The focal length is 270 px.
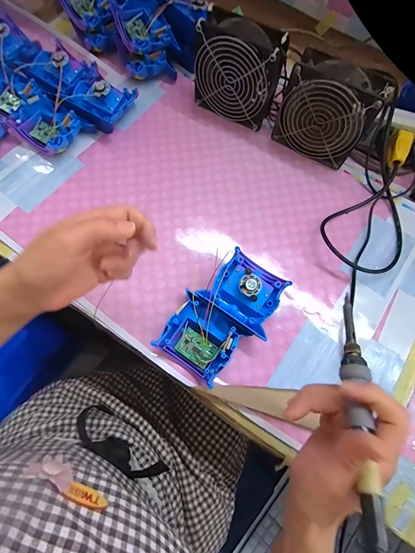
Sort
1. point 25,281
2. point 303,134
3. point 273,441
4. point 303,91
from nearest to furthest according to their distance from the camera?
point 25,281 < point 273,441 < point 303,91 < point 303,134

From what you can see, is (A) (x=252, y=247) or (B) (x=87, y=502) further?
(A) (x=252, y=247)

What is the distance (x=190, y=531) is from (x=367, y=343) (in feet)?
1.200

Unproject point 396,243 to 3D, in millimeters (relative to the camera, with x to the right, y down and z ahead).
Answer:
(267, -47, 388)

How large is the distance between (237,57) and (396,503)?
1.879 feet

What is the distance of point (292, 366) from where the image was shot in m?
0.338

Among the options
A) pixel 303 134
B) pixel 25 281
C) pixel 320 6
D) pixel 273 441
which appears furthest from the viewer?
pixel 320 6

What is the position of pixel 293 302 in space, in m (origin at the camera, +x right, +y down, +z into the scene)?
(0.114, 0.034, 0.362)

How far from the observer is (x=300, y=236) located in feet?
1.289

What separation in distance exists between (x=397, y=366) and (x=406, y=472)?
0.376 feet

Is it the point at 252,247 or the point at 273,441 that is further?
the point at 252,247

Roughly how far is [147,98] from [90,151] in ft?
0.462

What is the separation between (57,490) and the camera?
0.649ft

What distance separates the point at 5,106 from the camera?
418mm

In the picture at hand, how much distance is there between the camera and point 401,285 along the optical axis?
1.219ft

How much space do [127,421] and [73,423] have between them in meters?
0.080

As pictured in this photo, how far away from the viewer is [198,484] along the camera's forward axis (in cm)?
42.1

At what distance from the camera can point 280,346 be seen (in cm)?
34.5

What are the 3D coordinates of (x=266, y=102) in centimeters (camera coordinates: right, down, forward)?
(8.9, -26.1, 41.1)

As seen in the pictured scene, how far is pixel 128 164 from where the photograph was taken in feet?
1.375

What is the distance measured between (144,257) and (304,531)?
1.033 feet

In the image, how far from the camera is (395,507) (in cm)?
30.1

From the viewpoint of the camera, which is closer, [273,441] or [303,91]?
[273,441]
